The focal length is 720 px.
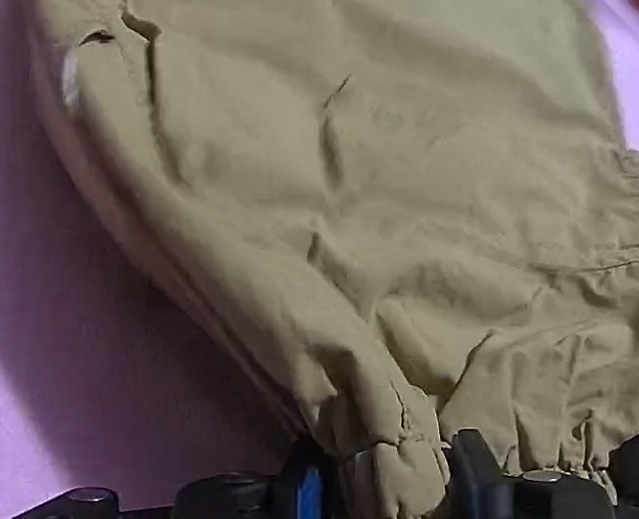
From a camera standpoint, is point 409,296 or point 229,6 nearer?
point 409,296

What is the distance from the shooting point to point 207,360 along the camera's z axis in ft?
0.595

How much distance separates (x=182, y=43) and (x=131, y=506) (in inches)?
5.31

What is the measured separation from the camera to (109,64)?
0.583 feet

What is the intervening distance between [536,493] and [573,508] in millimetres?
12

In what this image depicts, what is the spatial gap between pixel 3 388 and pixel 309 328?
0.246ft

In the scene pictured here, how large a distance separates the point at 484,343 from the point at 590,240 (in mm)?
81

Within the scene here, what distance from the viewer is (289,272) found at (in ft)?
0.495

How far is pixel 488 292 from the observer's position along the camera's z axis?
20.9 centimetres

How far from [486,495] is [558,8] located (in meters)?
0.315

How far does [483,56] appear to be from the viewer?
27.6cm

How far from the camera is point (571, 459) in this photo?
0.619 feet

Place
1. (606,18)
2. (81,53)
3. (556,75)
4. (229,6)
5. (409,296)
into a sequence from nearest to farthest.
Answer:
(81,53) → (409,296) → (229,6) → (556,75) → (606,18)

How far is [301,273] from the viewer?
153 millimetres

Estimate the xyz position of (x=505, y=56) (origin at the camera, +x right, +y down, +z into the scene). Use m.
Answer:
(0.077, -0.086, 0.285)

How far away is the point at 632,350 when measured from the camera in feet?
0.716

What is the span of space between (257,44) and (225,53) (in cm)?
1.3

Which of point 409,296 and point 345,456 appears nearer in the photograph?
point 345,456

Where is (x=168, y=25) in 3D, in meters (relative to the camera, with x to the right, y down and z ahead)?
(-0.049, -0.074, 0.214)

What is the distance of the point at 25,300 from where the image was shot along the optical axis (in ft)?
0.544

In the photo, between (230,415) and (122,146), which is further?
(230,415)

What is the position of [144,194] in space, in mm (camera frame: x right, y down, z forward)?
(-36, -13, 145)

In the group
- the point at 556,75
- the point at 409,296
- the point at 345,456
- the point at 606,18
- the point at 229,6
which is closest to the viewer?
the point at 345,456
